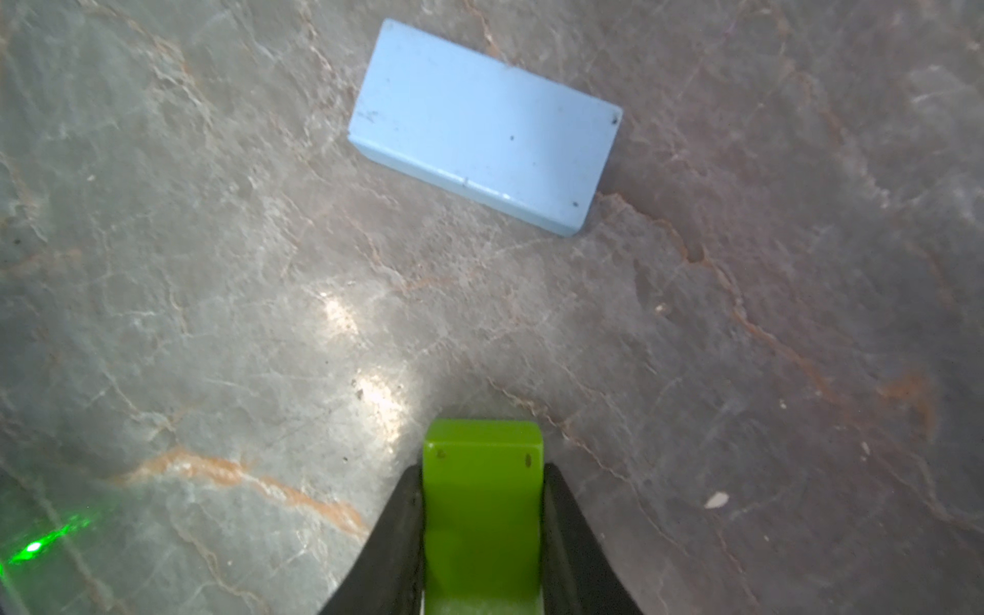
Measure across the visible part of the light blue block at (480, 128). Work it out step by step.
Real size ≈ 6.0 cm
Edges: (362, 84), (600, 174)
Size in pixels = √((600 − 362)² + (174 − 84)²) = 254 px
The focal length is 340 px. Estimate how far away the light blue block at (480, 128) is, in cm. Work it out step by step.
Distance from the camera = focal length × real size ÷ size in pixels = 340 × 6.0 ÷ 254 = 8.0 cm
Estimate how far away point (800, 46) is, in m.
0.093
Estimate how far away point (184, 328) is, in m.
0.101
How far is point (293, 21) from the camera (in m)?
0.097
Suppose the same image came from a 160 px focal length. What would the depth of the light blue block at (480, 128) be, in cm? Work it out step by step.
Distance from the camera = focal length × real size ÷ size in pixels = 160 × 6.0 ÷ 254 = 3.8 cm
